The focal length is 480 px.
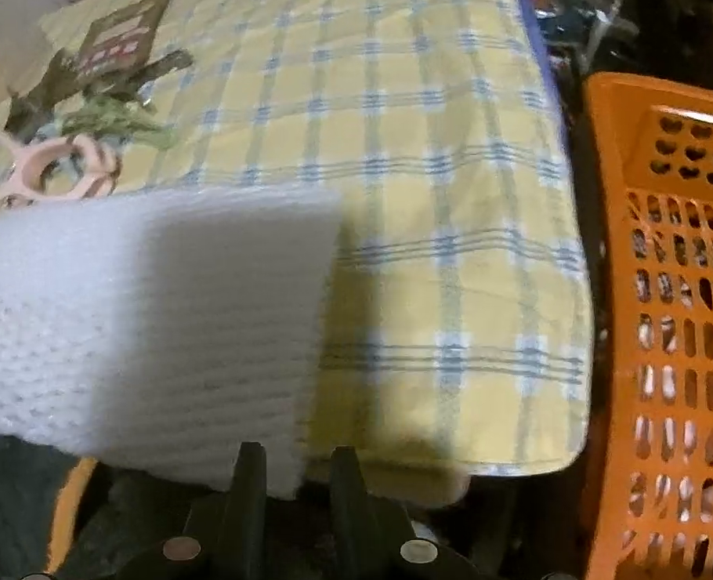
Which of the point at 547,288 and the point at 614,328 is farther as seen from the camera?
the point at 614,328

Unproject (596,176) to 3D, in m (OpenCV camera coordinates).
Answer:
(0.136, -0.065, 0.244)

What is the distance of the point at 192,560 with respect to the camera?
0.066m

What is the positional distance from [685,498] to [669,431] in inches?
1.66

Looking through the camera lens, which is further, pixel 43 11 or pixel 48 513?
pixel 43 11

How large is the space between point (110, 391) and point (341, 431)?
0.274 feet

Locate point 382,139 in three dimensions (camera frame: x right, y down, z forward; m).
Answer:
(0.014, -0.071, 0.221)

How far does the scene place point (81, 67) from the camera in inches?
12.28

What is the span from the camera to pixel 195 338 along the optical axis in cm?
15.9

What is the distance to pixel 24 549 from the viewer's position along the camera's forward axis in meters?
0.201

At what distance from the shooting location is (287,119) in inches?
9.32

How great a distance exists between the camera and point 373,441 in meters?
0.155

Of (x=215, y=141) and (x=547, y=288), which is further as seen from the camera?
(x=215, y=141)

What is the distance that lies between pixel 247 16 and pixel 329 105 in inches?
5.06

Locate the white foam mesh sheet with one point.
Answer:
(140,329)

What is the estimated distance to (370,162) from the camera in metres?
0.214

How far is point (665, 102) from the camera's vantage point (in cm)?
26.4

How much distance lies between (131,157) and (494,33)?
8.67 inches
